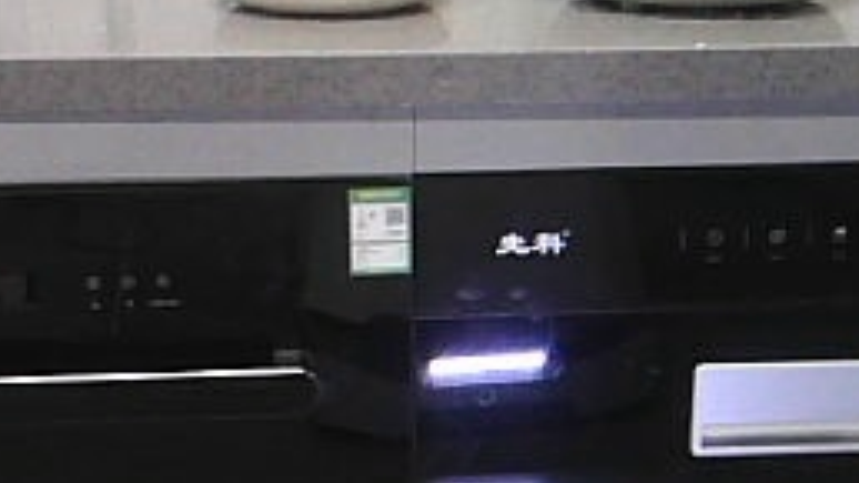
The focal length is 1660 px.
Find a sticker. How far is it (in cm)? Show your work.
Pixel: (381, 214)
Edge pixels: (379, 188), (379, 274)
Apparent size = 274 - 188 = 86 px
Actual size ≈ 6.2 cm
Distance = focal length · actual size / apparent size = 1660 · 6.2 / 86 = 119.7 cm
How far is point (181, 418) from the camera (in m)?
1.190
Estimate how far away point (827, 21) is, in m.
1.242
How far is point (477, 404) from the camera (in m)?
1.215
